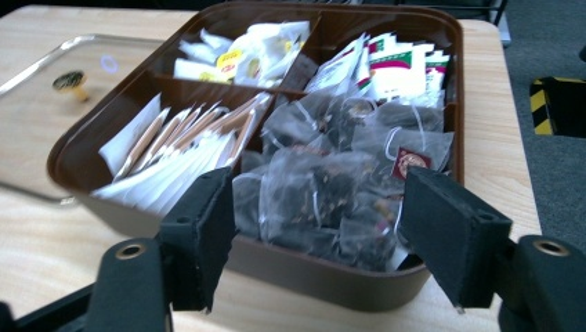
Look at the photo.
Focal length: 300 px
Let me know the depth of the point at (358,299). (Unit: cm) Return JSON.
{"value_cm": 15.5}
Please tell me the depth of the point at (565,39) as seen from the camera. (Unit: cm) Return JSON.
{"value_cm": 134.2}
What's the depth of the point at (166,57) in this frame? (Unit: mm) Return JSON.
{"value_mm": 276}
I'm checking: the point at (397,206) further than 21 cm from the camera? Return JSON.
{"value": false}
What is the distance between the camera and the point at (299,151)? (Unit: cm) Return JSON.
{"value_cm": 16.9}
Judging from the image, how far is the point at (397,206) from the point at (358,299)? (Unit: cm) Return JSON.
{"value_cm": 5.3}
